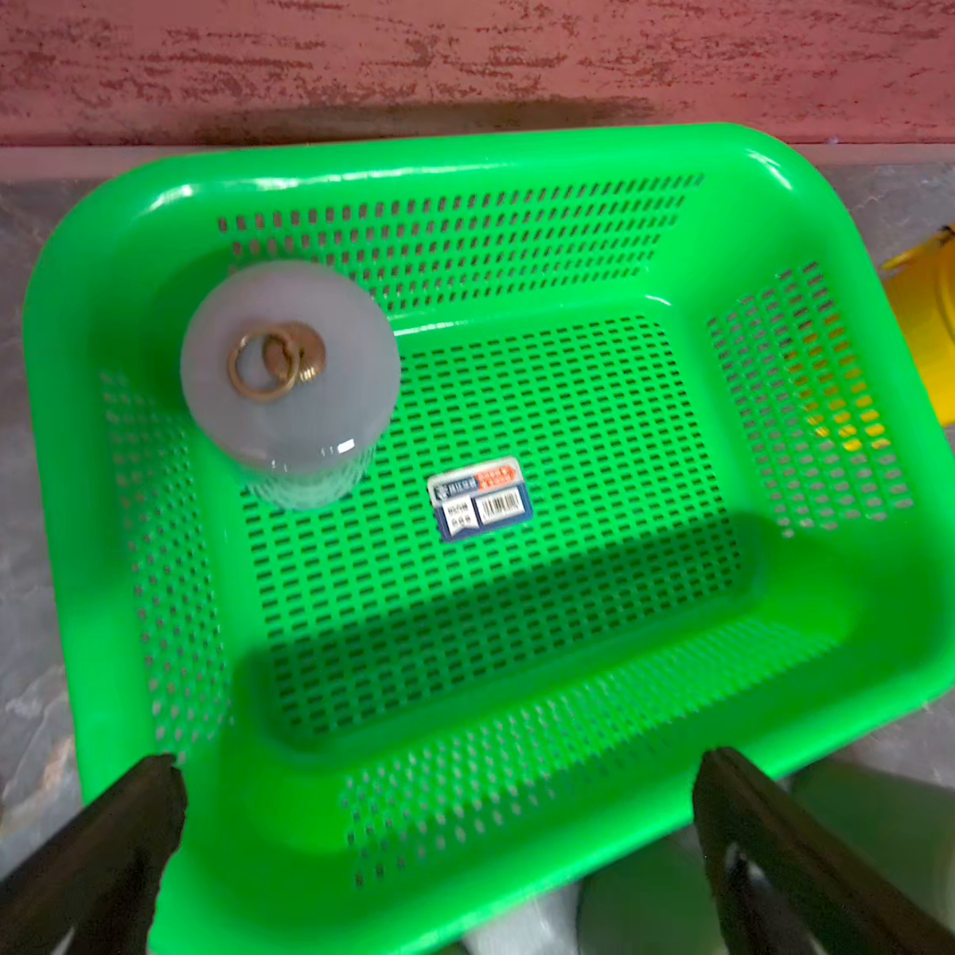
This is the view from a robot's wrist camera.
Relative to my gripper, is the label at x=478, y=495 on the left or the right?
Right

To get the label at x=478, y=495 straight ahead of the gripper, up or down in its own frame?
Down

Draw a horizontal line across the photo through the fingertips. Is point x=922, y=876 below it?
Yes

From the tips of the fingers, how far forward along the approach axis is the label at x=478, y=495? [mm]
198 millimetres

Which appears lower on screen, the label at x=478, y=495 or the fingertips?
The fingertips

